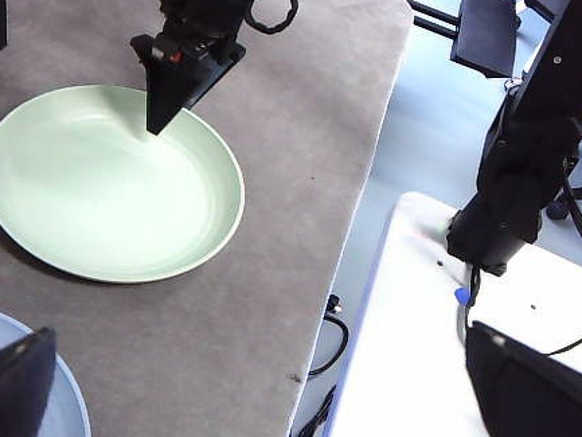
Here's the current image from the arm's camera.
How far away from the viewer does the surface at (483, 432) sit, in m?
about 0.468 m
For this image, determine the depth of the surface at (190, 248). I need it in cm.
about 47.8 cm
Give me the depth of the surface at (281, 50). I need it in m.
about 0.686 m
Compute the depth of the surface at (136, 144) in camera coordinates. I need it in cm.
about 52.8 cm
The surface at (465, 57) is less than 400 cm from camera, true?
yep
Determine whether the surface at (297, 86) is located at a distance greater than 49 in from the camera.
nope
